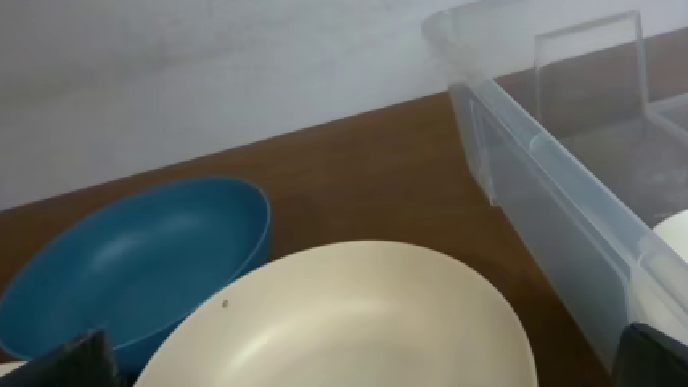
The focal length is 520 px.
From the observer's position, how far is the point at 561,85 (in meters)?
0.444

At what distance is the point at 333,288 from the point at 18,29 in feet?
1.487

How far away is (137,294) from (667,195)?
414 mm

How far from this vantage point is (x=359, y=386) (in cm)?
30.2

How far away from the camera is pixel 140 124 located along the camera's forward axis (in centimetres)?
61.1

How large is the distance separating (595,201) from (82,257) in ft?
1.361

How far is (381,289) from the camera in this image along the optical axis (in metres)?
0.331

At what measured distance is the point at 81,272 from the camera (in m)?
0.447

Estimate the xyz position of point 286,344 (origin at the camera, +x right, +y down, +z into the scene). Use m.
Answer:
(-0.035, 0.094, 0.331)

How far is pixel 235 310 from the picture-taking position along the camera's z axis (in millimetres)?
327

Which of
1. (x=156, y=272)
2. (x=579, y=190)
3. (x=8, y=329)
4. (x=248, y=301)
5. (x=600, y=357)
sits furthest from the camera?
(x=156, y=272)

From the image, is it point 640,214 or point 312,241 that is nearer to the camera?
point 640,214

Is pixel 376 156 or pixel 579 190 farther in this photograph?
pixel 376 156

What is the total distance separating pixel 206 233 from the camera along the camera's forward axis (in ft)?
1.553

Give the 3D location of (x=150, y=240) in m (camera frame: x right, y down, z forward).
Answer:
(-0.173, 0.041, 0.478)

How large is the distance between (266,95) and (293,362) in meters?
0.361

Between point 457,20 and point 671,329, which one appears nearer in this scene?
point 671,329

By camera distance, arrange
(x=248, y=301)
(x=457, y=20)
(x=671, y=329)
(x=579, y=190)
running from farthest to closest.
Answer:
(x=457, y=20) → (x=248, y=301) → (x=579, y=190) → (x=671, y=329)

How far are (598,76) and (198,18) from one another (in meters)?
0.405

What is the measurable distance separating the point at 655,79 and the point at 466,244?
24.3 cm

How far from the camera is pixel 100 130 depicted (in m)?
0.611

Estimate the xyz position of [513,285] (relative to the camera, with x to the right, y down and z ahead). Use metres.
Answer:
(0.110, 0.059, 0.335)

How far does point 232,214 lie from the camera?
463 millimetres
